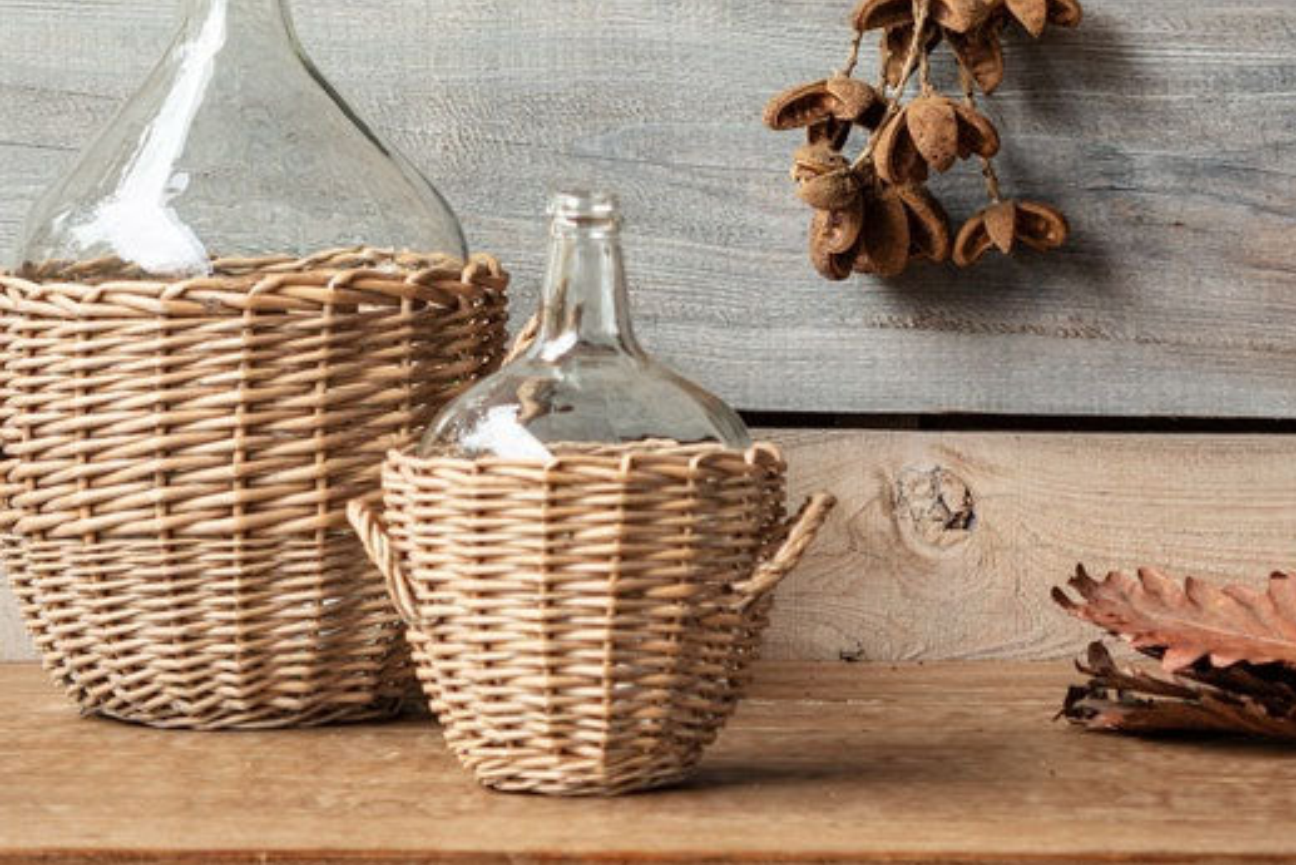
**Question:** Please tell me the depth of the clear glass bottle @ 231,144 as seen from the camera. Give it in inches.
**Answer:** 63.6 inches.

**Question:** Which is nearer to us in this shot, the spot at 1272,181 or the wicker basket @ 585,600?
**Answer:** The wicker basket @ 585,600.

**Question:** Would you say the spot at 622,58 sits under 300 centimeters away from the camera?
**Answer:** Yes.

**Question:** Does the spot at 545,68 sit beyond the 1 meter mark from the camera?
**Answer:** Yes.

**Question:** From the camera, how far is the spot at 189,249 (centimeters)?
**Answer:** 159.2 centimeters.

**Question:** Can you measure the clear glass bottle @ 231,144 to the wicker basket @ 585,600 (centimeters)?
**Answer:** 29.4 centimeters.

